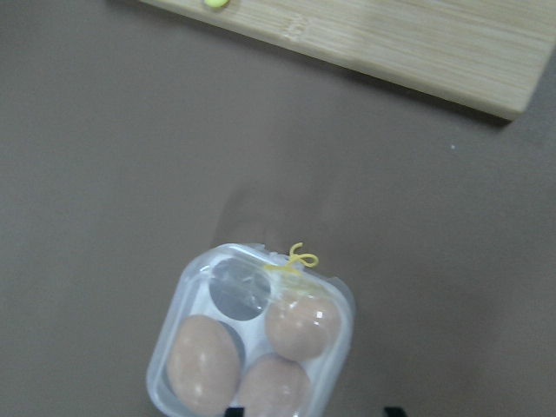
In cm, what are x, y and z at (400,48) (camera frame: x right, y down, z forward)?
(7.2, -9.4, 23.7)

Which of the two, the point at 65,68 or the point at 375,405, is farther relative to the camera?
the point at 65,68

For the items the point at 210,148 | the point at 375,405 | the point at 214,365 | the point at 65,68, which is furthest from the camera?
the point at 65,68

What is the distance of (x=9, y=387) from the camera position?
14.02 inches

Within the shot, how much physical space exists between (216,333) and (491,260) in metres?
0.17

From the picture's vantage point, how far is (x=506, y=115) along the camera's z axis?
22.6cm

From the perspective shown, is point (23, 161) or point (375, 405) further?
point (23, 161)

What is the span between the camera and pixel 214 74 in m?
0.29

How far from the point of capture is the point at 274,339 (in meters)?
0.22

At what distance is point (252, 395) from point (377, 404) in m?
0.09

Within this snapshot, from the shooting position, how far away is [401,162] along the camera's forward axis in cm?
25.2

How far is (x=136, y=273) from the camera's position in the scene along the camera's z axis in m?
0.31

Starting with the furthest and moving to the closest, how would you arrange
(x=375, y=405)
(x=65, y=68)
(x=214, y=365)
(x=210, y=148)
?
1. (x=65, y=68)
2. (x=210, y=148)
3. (x=375, y=405)
4. (x=214, y=365)

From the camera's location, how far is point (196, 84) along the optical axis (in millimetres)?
297

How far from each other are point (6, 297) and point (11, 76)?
0.648ft

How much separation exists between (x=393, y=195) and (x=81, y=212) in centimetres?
24.8

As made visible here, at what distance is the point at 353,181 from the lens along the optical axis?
262 mm

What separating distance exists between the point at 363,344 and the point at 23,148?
32.4 cm

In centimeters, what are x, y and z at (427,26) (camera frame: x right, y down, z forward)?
(8.6, -10.5, 23.2)

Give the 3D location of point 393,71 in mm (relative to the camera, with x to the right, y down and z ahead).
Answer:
(68, -81, 239)

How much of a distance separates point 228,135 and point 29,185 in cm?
19.2

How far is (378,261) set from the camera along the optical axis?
25.7 cm

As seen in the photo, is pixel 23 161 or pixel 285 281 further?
pixel 23 161
